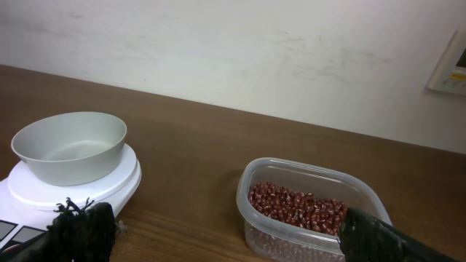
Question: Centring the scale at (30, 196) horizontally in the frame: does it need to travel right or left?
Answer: Right

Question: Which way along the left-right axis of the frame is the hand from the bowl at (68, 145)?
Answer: Right

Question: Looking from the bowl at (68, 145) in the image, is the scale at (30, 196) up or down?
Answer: Down

